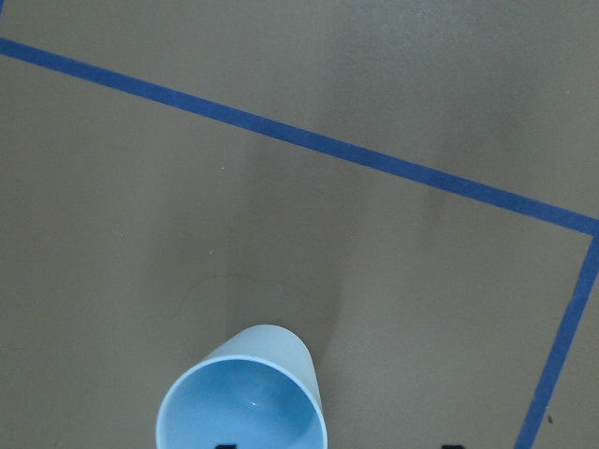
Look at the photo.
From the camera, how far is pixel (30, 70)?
10.8 in
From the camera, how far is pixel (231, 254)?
10.7 in
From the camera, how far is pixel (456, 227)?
10.2 in
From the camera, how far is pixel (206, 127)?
10.5 in
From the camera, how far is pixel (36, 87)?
10.8 in
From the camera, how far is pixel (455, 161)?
10.1 in
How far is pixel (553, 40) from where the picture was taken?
9.8 in
